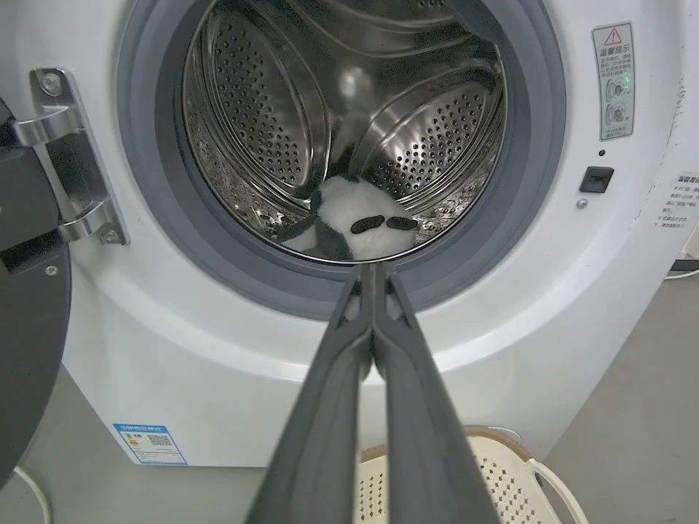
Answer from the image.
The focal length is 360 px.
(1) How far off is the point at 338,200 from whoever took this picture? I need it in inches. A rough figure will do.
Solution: Depth: 22 in.
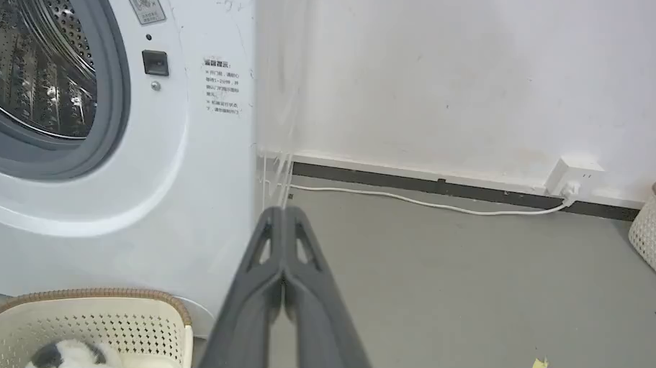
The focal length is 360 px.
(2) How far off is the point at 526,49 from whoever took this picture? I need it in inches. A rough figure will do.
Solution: Depth: 31 in.
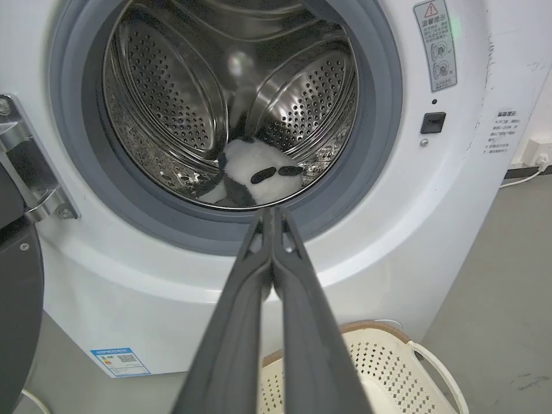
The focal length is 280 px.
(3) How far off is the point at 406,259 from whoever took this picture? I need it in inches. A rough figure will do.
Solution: Depth: 15 in.
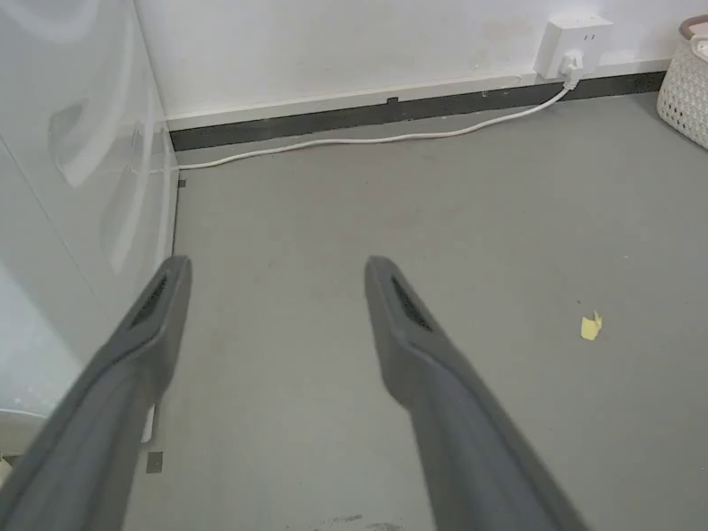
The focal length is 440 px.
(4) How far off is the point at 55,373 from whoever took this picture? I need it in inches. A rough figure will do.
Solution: Depth: 11 in.
